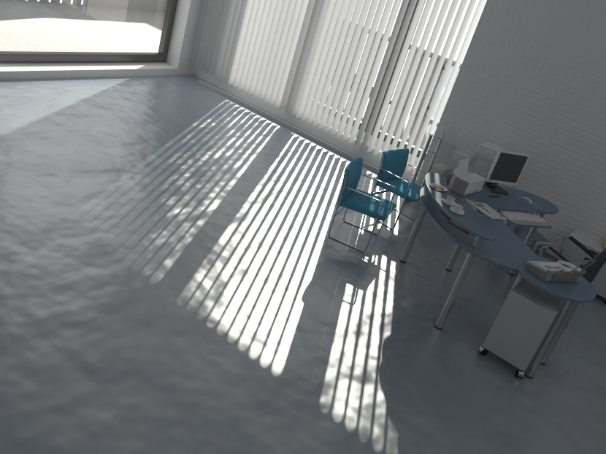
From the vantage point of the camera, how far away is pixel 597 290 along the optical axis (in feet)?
22.0

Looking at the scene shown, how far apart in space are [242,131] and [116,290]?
13.9 feet

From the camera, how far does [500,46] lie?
722 centimetres

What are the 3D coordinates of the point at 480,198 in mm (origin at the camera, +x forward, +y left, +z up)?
(6119, -1655, 261)

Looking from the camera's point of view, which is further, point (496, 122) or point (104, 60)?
point (104, 60)

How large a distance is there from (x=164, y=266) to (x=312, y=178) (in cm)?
298

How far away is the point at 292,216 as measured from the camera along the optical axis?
6.45m

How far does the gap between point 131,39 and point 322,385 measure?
6.81 metres

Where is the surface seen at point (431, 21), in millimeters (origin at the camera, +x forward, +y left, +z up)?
(7719, -1504, 2418)

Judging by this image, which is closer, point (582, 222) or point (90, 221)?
point (90, 221)

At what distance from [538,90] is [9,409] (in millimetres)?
6057

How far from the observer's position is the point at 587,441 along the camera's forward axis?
452 cm

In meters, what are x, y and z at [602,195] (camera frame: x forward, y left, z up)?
(6.94, -3.14, 0.33)

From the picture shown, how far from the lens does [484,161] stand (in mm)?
7583

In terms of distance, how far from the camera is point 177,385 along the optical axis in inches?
151

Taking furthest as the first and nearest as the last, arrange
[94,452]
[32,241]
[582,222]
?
1. [582,222]
2. [32,241]
3. [94,452]

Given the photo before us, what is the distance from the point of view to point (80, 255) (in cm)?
476

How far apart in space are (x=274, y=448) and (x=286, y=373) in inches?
27.0

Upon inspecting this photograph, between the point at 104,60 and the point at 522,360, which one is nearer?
the point at 522,360

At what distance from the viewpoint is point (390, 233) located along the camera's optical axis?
675 centimetres

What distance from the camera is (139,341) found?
4.08m

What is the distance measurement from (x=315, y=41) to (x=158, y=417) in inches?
249

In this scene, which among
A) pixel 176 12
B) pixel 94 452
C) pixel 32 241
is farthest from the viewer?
pixel 176 12
